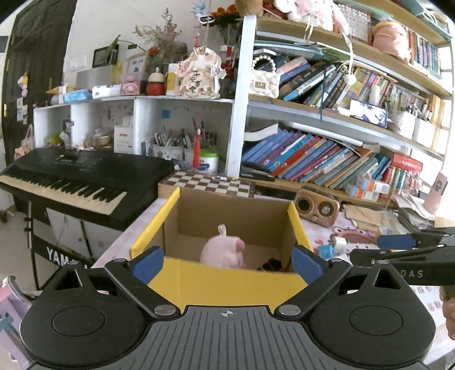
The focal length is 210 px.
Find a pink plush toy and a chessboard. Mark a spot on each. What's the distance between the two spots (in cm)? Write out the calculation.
Pink plush toy: pixel (221, 252), depth ≈ 32.8 cm
Chessboard: pixel (217, 184), depth ≈ 64.9 cm
Gap in the image plane ≈ 12.8 cm
Depth gap = 64.9 - 32.8 = 32.1 cm
Distance = √(gap in the image plane² + depth gap²) = √(12.8² + 32.1²) = 34.6 cm
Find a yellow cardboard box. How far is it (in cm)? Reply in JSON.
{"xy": [269, 226], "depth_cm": 43.7}
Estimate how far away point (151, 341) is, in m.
0.045
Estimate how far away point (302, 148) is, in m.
0.736
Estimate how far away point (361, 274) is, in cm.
7.8
